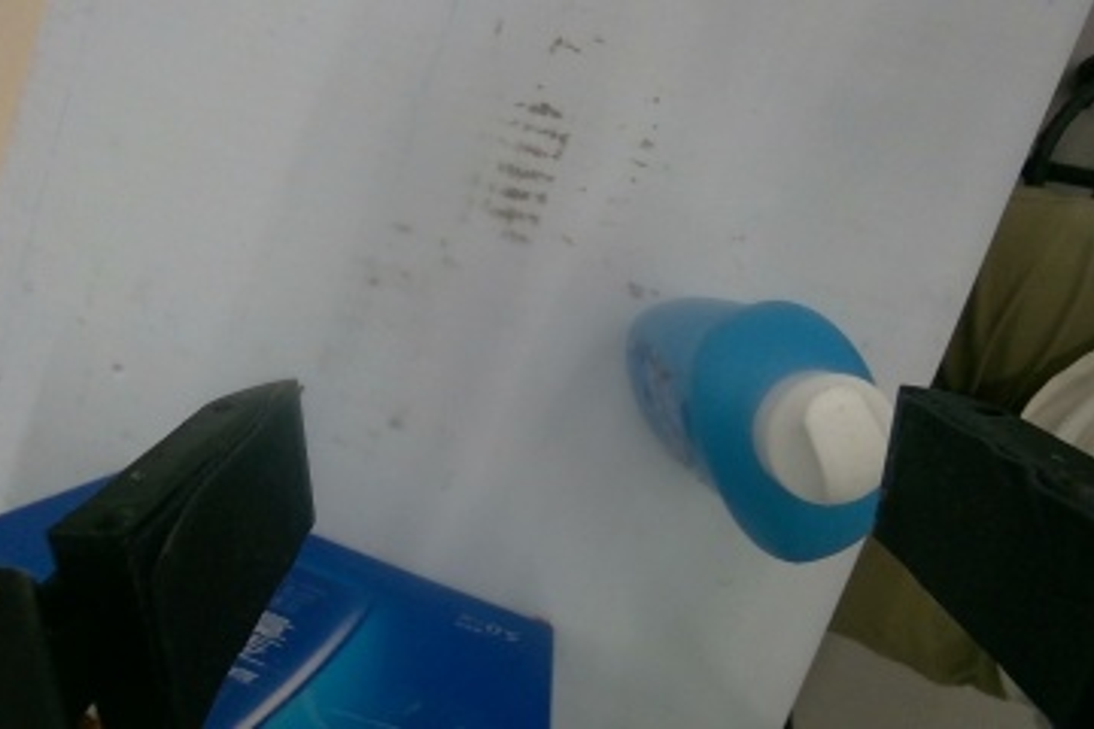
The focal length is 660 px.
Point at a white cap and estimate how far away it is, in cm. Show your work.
Position in the image: (822, 423)
Edges: (823, 375), (823, 502)
Span in pixels = 502 - 375 = 127 px
Actual span ≈ 3.1 cm
Distance = focal length * actual span / span in pixels = 660 * 3.1 / 127 = 16.1 cm
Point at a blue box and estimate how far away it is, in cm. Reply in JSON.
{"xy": [381, 651], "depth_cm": 27.7}
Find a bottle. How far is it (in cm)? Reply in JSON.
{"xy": [764, 405], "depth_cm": 16.8}
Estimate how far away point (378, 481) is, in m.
0.36
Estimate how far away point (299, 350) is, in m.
0.35
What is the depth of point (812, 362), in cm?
17.1
